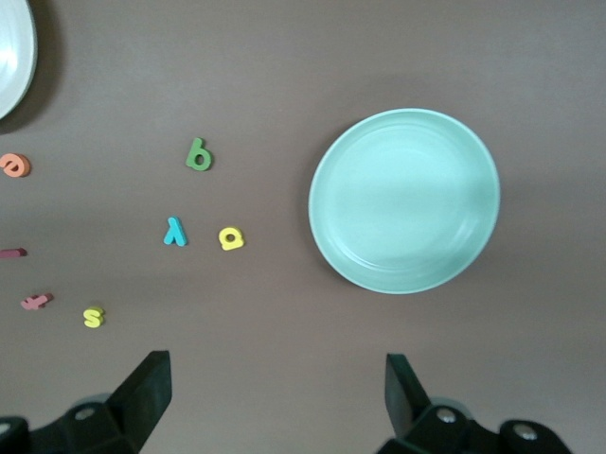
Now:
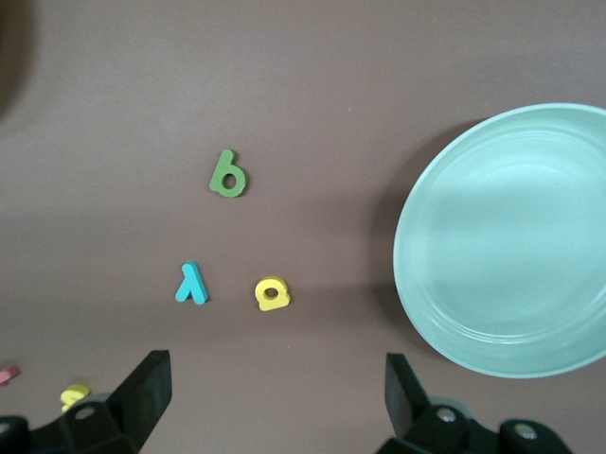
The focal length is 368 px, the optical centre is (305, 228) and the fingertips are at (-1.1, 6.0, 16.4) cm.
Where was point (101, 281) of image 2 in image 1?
[111, 231]
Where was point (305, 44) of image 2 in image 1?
[249, 66]
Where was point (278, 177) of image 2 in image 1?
[233, 156]
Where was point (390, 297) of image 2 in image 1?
[310, 239]
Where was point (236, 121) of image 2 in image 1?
[203, 118]
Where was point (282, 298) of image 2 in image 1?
[238, 241]
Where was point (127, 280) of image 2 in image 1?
[129, 230]
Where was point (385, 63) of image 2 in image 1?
[304, 79]
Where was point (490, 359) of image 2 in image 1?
[385, 283]
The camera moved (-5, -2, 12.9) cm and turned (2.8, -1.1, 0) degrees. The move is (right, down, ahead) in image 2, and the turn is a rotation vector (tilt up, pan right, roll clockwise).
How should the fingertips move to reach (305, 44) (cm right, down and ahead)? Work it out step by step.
Same point in image 1: (249, 66)
Lens distortion: small
With the camera's turn undone = (249, 66) rotated by (-2.8, 1.1, 0) degrees = (257, 87)
Shift in x = 257 − 305 = -48 px
Pixels from centre = 257 − 305 = -48 px
Depth = (focal length × move right − pixels from centre × move ahead) / shift = (368 × (-5) − (-48) × 12.9) / (-48) = (-1840 − (-619.2)) / (-48) = -1220.8 / (-48) = 25.4 cm
Right of the camera = (x − centre x) × depth / focal length = (305 − 305) × 25.4 / 368 = 0.0 cm
Down from the camera = (y − centre y) × depth / focal length = (44 − 228) × 25.4 / 368 = -12.7 cm
From the fingertips = (right, down, depth) − fingertips = (0.0, -12.7, 25.4) − (-1.1, 6.0, 16.4) = (1.1, -18.7, 9.0) cm
Between the fingers? no
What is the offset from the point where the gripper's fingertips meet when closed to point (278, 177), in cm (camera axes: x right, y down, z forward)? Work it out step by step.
Same point in image 1: (233, 156)
Lens distortion: small
With the camera's turn undone = (233, 156) rotated by (-2.8, 1.1, 0) degrees = (241, 175)
Shift in x = 241 − 278 = -37 px
Pixels from centre = 241 − 305 = -64 px
Depth = (focal length × move right − pixels from centre × move ahead) / shift = (368 × (-5) − (-64) × 12.9) / (-37) = (-1840 − (-825.6)) / (-37) = -1014.4 / (-37) = 27.4 cm
Right of the camera = (x − centre x) × depth / focal length = (278 − 305) × 27.4 / 368 = -2.0 cm
Down from the camera = (y − centre y) × depth / focal length = (177 − 228) × 27.4 / 368 = -3.8 cm
From the fingertips = (right, down, depth) − fingertips = (-2.0, -3.8, 27.4) − (-1.1, 6.0, 16.4) = (-0.9, -9.8, 11.0) cm
Between the fingers? no
